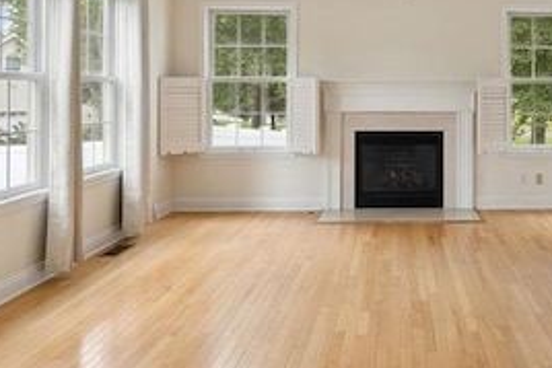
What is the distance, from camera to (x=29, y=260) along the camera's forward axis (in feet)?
15.3

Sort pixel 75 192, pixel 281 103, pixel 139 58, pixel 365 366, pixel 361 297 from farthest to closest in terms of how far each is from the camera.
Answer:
pixel 281 103
pixel 139 58
pixel 75 192
pixel 361 297
pixel 365 366

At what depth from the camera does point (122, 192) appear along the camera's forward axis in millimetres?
5907

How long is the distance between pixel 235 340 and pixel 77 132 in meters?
2.02

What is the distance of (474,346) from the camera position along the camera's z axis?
315cm

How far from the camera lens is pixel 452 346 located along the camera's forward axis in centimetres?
318

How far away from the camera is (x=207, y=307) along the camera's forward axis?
4.05 meters

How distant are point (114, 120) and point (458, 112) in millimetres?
3239

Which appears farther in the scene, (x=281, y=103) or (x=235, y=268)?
(x=281, y=103)

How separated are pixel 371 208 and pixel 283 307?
9.67 ft

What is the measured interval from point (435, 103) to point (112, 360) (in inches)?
160

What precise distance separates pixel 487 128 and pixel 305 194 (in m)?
2.01

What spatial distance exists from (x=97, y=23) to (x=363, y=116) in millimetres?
2633

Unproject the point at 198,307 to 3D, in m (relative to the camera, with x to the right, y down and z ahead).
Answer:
(-0.41, 0.70, 4.06)

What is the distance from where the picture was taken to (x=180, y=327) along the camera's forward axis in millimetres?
3745

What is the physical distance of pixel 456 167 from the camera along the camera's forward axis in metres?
6.49

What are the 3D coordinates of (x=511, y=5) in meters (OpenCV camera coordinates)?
(2.43, -1.85, 6.12)

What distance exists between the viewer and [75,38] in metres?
4.62

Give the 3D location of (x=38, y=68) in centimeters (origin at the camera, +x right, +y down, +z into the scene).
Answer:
(-155, -80, 463)

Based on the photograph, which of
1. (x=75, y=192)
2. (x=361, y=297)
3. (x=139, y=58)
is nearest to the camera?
(x=361, y=297)

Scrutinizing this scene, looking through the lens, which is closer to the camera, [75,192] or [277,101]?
[75,192]

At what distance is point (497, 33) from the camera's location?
6.19 meters
